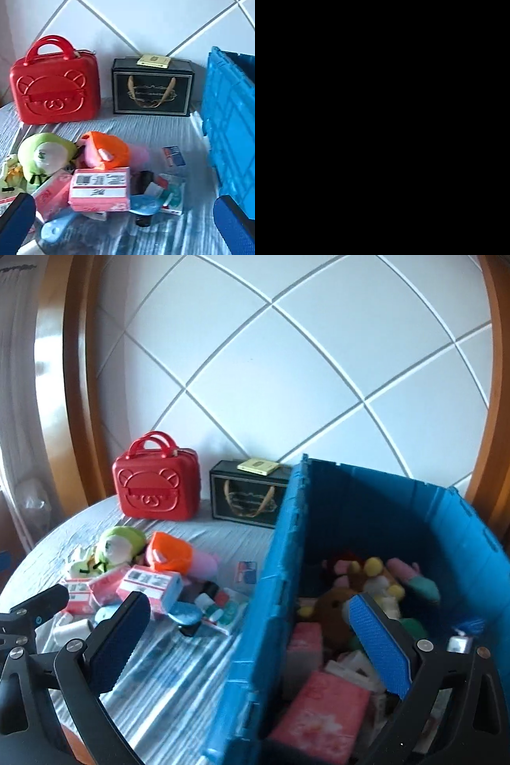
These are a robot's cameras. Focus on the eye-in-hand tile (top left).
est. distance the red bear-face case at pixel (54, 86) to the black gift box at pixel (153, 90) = 13.0 in
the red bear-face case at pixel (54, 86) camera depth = 25.9 in
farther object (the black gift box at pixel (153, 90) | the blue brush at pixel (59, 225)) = the black gift box
